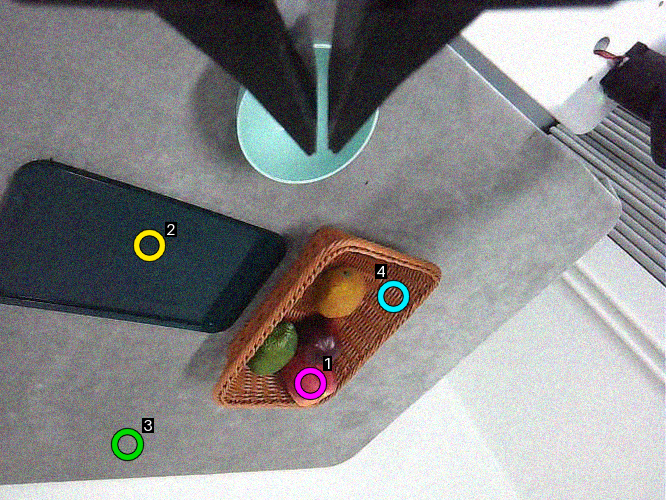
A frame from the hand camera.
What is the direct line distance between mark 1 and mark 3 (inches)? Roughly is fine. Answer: 12 inches
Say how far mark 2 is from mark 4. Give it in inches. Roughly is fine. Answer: 12 inches
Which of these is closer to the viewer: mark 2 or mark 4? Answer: Mark 2
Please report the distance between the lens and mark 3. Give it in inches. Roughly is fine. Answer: 27 inches
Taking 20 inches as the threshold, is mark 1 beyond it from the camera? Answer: Yes
